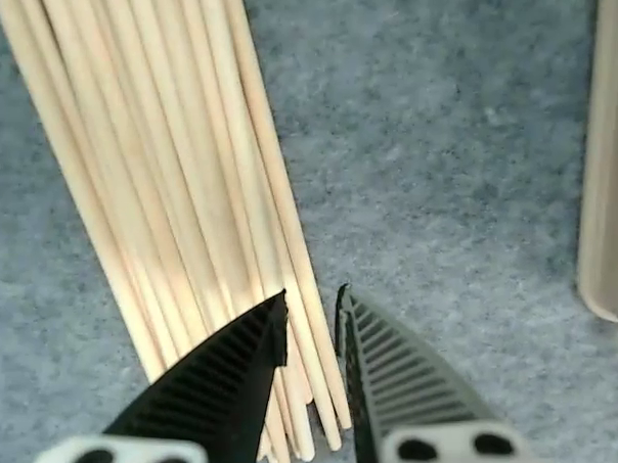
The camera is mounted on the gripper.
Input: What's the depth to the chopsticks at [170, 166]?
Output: 124 mm
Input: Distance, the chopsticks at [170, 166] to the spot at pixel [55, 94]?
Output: 34 mm
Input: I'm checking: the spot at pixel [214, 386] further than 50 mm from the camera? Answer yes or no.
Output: Yes
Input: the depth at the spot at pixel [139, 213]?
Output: 131 mm
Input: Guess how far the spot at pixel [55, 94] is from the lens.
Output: 120 mm
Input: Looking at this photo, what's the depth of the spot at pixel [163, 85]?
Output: 115 mm
